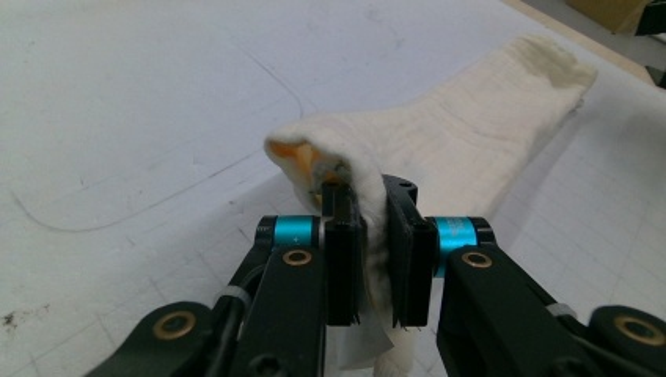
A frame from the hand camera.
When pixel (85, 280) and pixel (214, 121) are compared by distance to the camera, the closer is pixel (85, 280).
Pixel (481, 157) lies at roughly 20.0 cm from the camera.
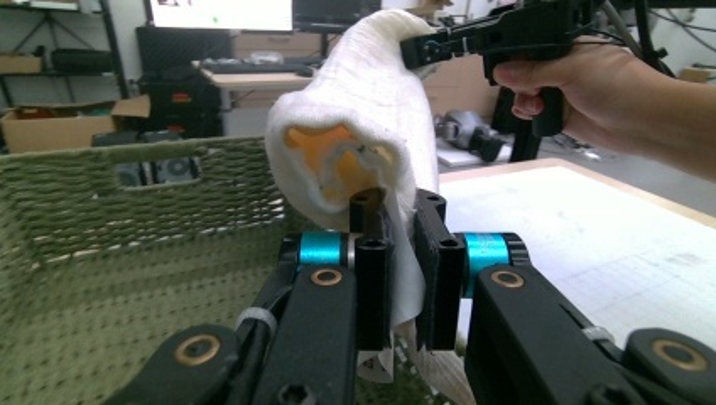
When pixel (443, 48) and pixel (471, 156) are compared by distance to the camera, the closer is pixel (443, 48).
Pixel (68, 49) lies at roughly 231.3 cm from the camera.
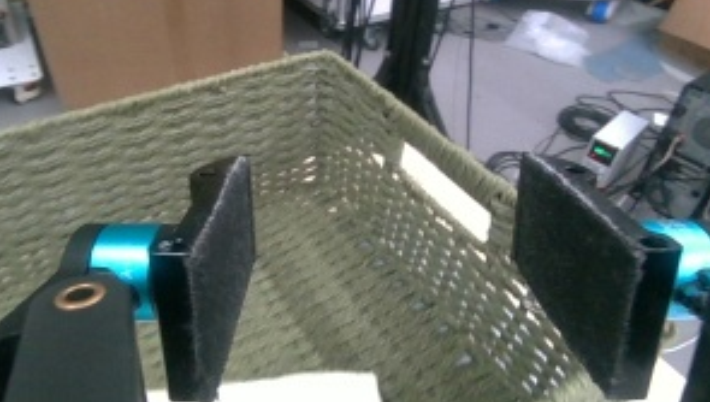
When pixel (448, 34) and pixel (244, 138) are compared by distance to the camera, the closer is pixel (244, 138).
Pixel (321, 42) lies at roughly 201.3 cm from the camera.
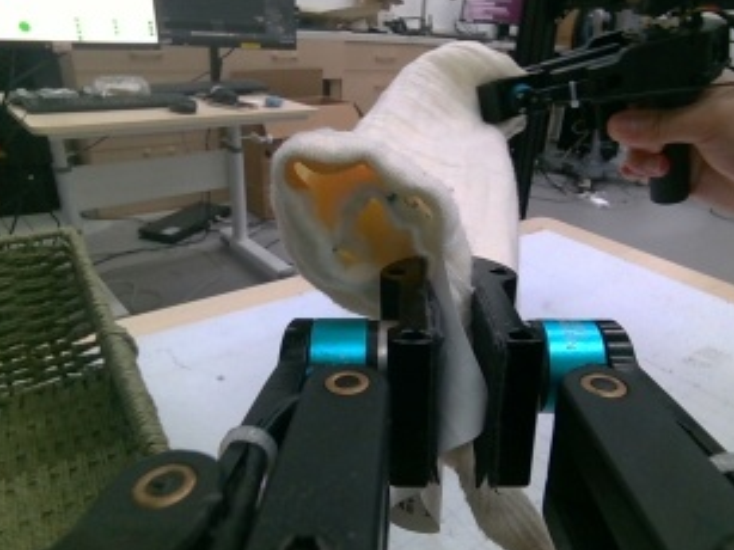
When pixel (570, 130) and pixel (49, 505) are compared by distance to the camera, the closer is pixel (49, 505).
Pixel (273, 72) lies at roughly 254.4 cm from the camera.
